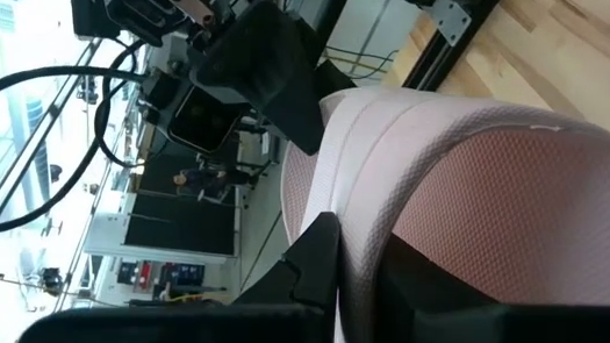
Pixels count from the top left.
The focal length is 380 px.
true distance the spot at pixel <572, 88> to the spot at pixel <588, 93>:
22 mm
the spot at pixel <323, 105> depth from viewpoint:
195 mm
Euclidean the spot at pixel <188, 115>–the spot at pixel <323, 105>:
109 mm
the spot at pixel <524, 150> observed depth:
133 mm
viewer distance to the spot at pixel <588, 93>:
434 mm
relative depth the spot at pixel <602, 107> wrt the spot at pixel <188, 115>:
158 mm
